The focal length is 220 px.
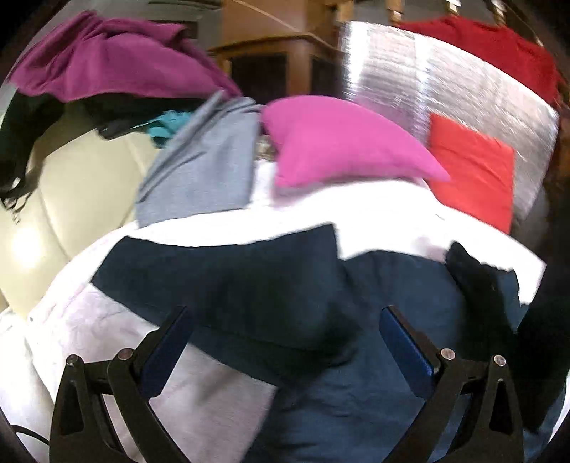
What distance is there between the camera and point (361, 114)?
38.7 cm

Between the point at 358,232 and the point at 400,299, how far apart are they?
0.165 m

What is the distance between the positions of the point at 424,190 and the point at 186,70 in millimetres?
641

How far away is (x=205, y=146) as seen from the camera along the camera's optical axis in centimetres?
42.6

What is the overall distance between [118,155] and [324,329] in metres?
0.506

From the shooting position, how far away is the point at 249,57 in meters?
0.569

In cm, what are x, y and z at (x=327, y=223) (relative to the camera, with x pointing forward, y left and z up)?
(23.3, -4.7, 2.1)

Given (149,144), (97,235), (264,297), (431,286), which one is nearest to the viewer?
(264,297)

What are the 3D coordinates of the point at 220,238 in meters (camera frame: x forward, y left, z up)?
(0.342, 0.103, 0.007)

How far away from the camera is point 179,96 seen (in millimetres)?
379

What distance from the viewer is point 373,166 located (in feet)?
1.195

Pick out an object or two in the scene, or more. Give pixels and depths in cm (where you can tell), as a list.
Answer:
- white bed sheet (374, 210): 40.7 cm
- cream leather seat (71, 199)
- navy garment (270, 278): 20.6 cm
- silver quilted cover (463, 82)

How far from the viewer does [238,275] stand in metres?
0.221

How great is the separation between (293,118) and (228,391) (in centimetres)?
43.4

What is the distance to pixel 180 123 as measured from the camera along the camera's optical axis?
40.6 cm

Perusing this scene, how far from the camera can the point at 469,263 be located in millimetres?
242

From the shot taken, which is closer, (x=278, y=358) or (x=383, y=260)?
(x=278, y=358)

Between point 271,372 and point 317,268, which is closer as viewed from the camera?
point 271,372
